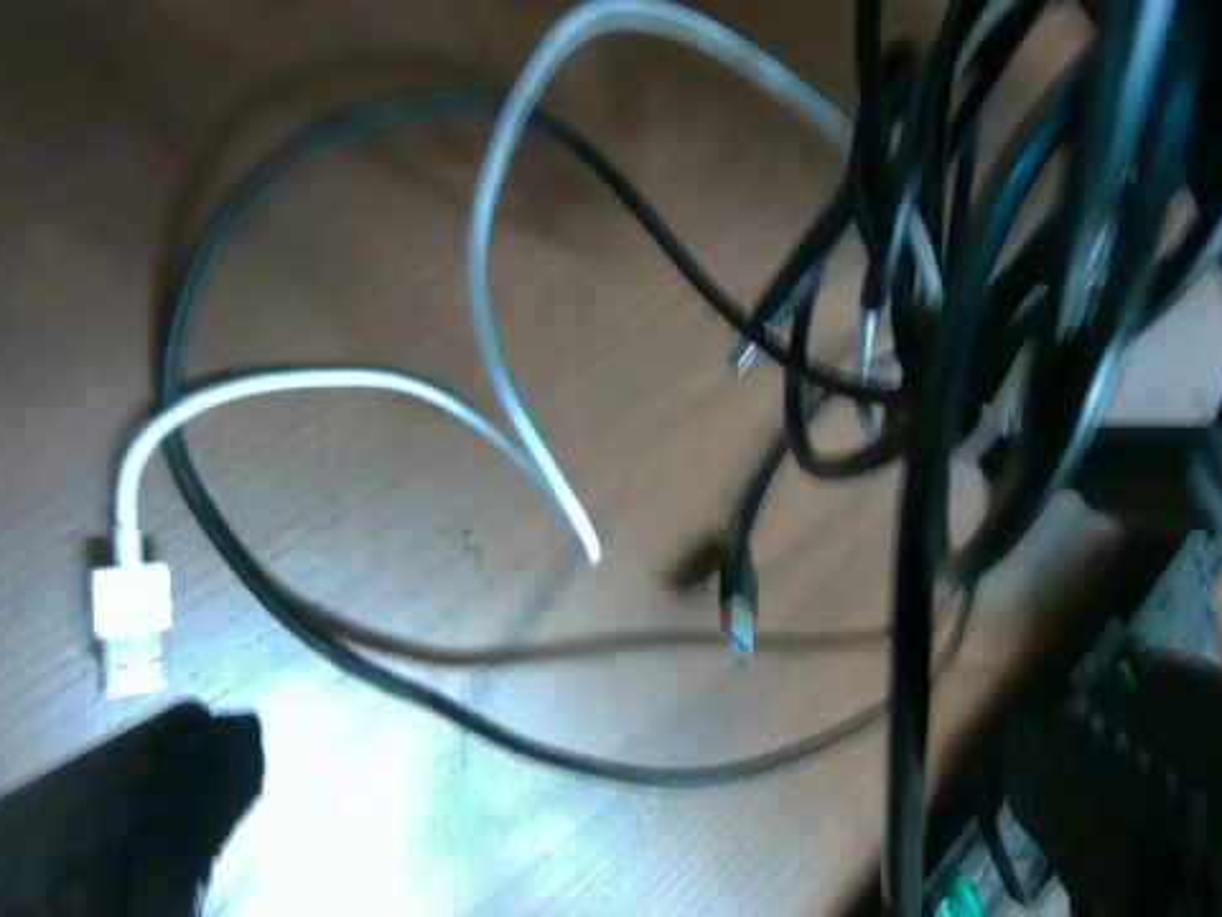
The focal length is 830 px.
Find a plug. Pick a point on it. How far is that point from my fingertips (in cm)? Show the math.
Where the fingertips would meet: at (635, 752), depth ≈ 9.5 cm
Plug: at (131, 587), depth ≈ 17.8 cm
Ahead = object depth - fingertip depth = 17.8 - 9.5 = 8.3 cm
Right of the fingertips ≈ -11.0 cm
Down from the fingertips ≈ -0.6 cm
Total distance = √(ahead² + right² + down²) = √(8.3² + (-11.0)² + (-0.6)²) = 13.8 cm
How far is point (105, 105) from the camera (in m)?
0.169
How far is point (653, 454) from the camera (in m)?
0.256
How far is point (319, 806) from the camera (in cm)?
20.6
